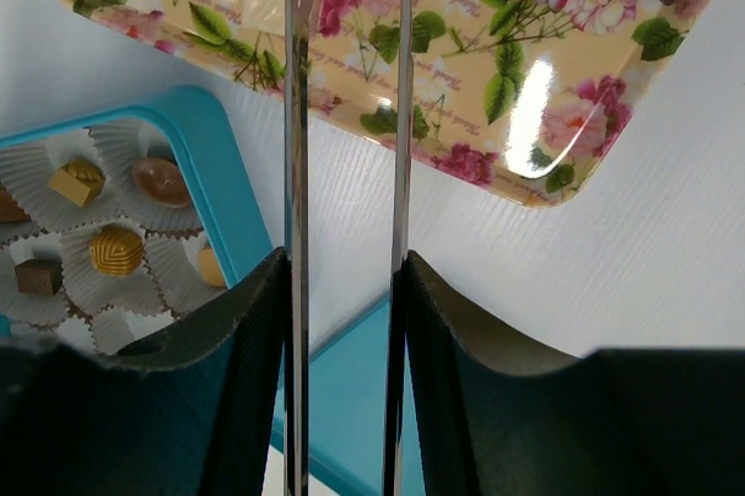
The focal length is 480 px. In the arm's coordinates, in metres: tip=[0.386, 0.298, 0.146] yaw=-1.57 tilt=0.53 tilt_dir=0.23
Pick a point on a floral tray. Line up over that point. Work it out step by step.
Floral tray: at (530, 85)
Going straight down, the gripper lands at: (379, 154)
Gap right in the image ~ 0.075 m
Gap up in the image ~ 0.039 m
Image right, in the arm's axes = (cos(yaw), sin(yaw)) = (cos(-1.57), sin(-1.57)) = (0.001, -1.000)
Image up, in the arm's axes = (-sin(yaw), cos(yaw)) = (1.000, 0.001)
Move = gap right * image right + gap up * image up = 0.075 * (0.001, -1.000) + 0.039 * (1.000, 0.001) = (0.039, -0.075) m
Goal = tip + move = (0.386, 0.298) + (0.039, -0.075) = (0.425, 0.223) m
Length of the move = sqrt(0.039**2 + (-0.075)**2) = 0.085 m
Lined up before the move (within 0.02 m)? 0.085 >= 0.02, so no
